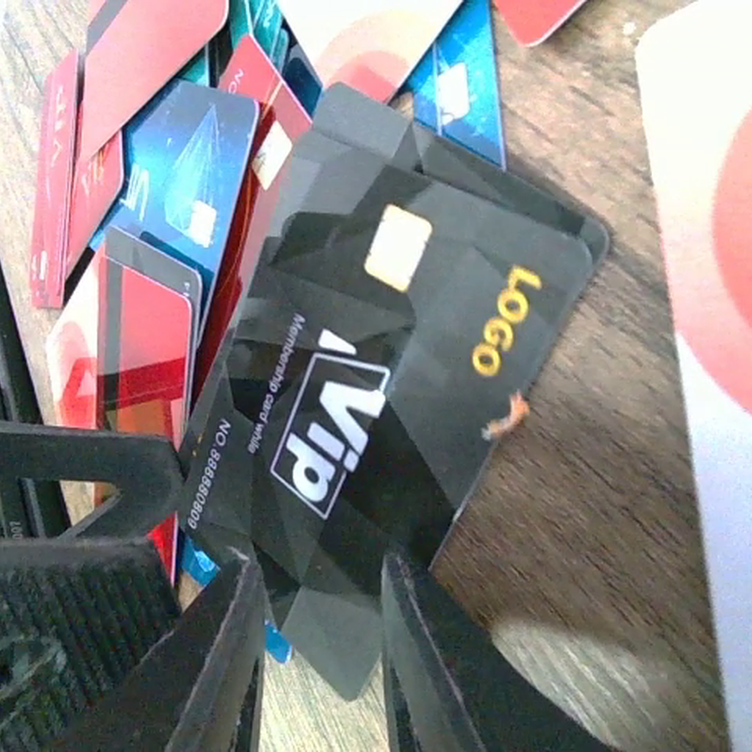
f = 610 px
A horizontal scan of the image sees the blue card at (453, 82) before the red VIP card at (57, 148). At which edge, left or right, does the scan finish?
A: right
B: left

B

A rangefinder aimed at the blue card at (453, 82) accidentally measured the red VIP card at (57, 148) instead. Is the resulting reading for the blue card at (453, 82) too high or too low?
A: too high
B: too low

A

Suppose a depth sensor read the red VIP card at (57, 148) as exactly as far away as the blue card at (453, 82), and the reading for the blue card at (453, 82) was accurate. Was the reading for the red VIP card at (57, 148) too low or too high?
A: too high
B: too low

B

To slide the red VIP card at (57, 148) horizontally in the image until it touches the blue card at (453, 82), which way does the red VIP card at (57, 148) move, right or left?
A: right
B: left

A

